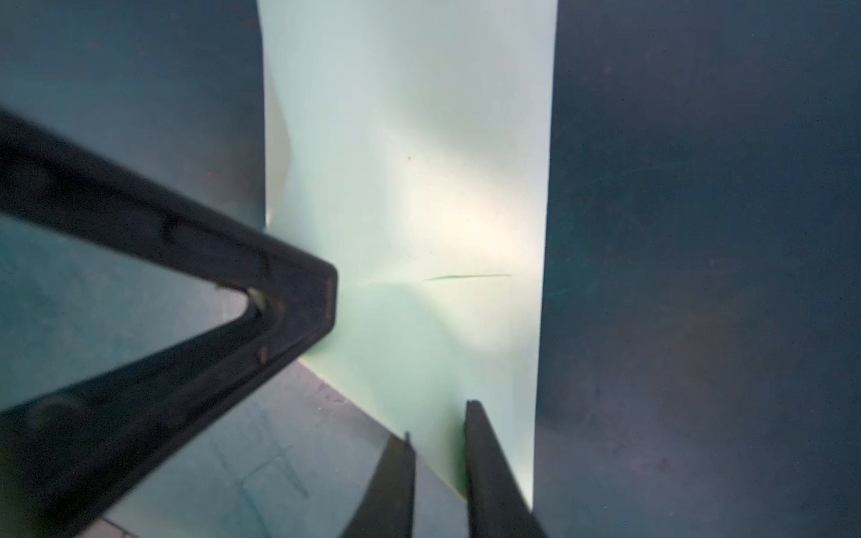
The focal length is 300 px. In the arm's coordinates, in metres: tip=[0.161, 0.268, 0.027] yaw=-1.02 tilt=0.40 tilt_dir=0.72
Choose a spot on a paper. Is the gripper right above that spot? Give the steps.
Paper: at (408, 90)
Where the gripper would land: (432, 393)
Error right in the image ~ -0.008 m
Error up in the image ~ 0.100 m
Image right, in the arm's axes = (cos(yaw), sin(yaw)) = (cos(-1.02), sin(-1.02)) = (0.523, -0.852)
Image up, in the arm's axes = (-sin(yaw), cos(yaw)) = (0.852, 0.523)
Move = error right * image right + error up * image up = -0.008 * (0.523, -0.852) + 0.100 * (0.852, 0.523) = (0.081, 0.059) m
Goal = tip + move = (0.161, 0.268) + (0.081, 0.059) = (0.242, 0.327) m
Length of the move = sqrt(0.081**2 + 0.059**2) = 0.100 m
Lined up (within 0.02 m)? 0.100 >= 0.02, so no
